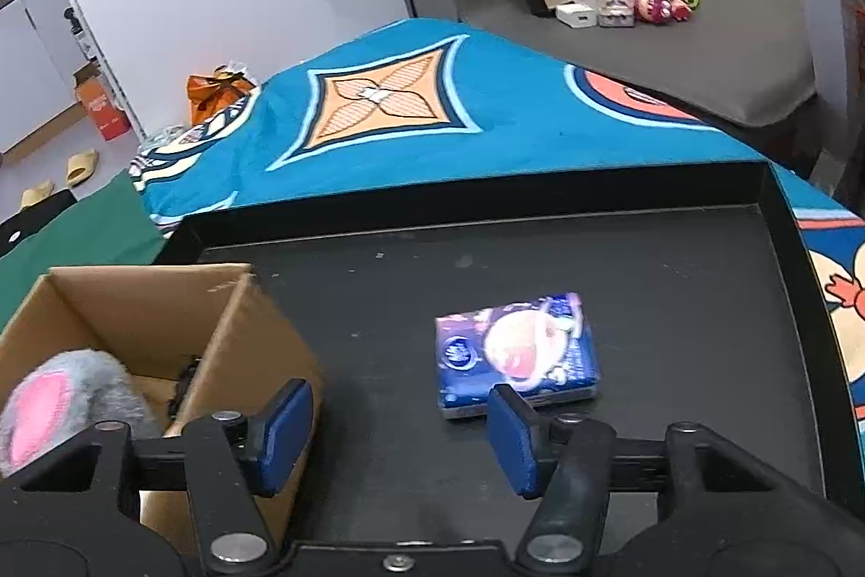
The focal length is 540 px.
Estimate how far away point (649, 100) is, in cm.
37.4
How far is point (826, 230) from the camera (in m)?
0.245
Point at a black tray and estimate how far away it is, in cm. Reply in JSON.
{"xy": [690, 270], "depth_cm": 25.9}
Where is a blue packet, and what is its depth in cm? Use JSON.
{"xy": [529, 345], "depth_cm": 23.6}
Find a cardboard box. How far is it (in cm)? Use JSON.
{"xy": [153, 316], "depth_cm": 25.5}
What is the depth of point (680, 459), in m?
0.075
